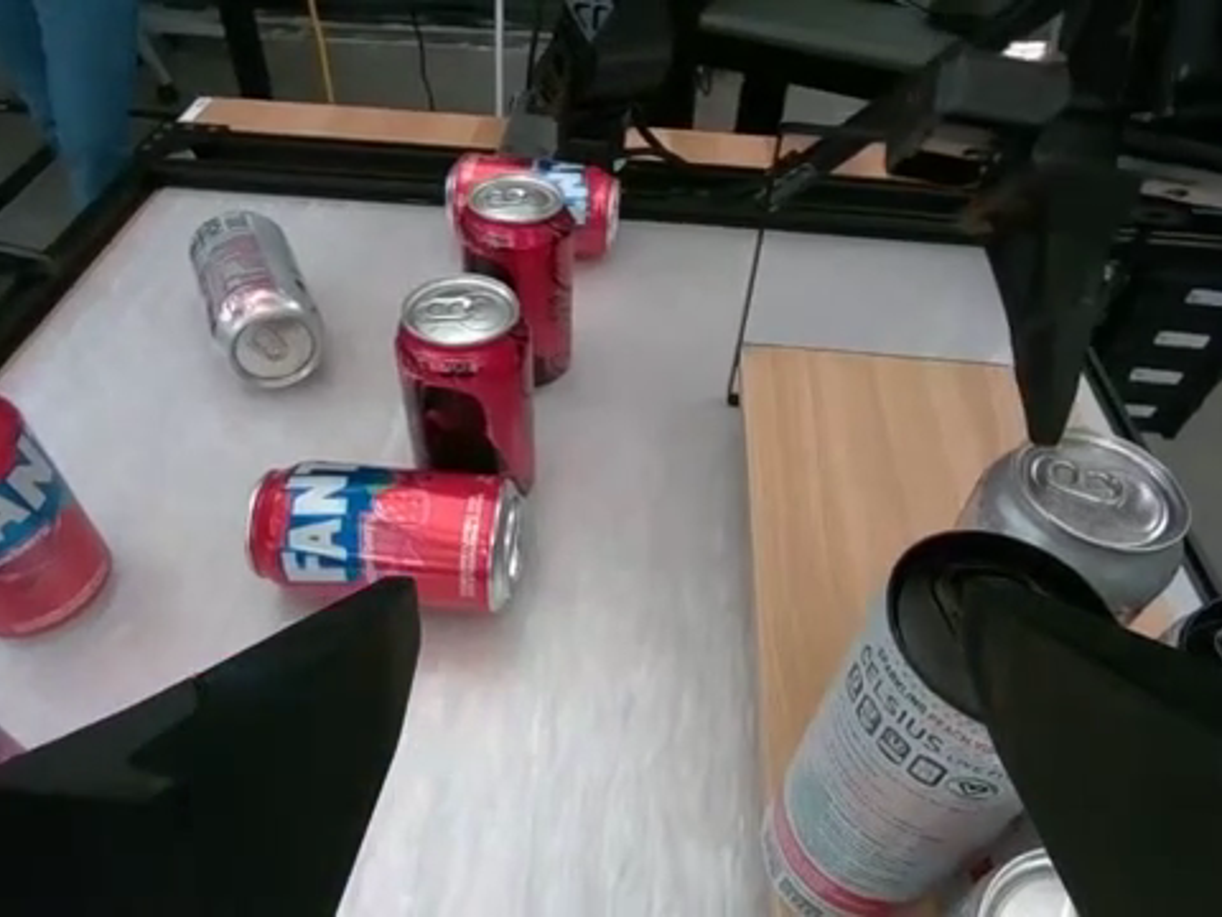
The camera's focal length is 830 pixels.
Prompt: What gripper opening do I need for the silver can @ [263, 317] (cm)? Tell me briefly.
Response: The true width of the silver can @ [263, 317] is 5.8 cm.

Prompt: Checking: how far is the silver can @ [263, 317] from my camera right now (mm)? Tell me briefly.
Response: The camera sees the silver can @ [263, 317] at a depth of 479 mm.

